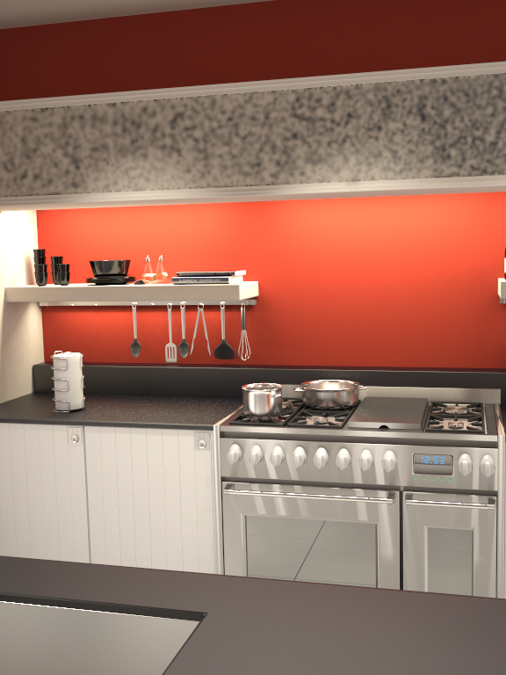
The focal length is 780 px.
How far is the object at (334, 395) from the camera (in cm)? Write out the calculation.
Opposite edges: (295, 389), (365, 389)
Actual size: about 36.4 cm
Apparent size = 365 - 295 = 70 px
Distance from the camera = focal length * actual size / apparent size = 780 * 36.4 / 70 = 405.6 cm
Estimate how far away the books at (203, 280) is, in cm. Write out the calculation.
Opposite edges: (172, 280), (243, 279)
Actual size: about 38.6 cm
Apparent size = sqrt((243 - 172)^2 + (280 - 279)^2) = 71 px
Distance from the camera = focal length * actual size / apparent size = 780 * 38.6 / 71 = 424.1 cm
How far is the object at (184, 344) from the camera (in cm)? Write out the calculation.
Opposite edges: (184, 301), (184, 358)
Actual size: about 32.5 cm
Apparent size = 358 - 301 = 57 px
Distance from the camera = focal length * actual size / apparent size = 780 * 32.5 / 57 = 444.7 cm
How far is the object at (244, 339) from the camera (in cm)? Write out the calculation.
Opposite edges: (244, 304), (244, 361)
Actual size: about 31.8 cm
Apparent size = 361 - 304 = 57 px
Distance from the camera = focal length * actual size / apparent size = 780 * 31.8 / 57 = 435.2 cm
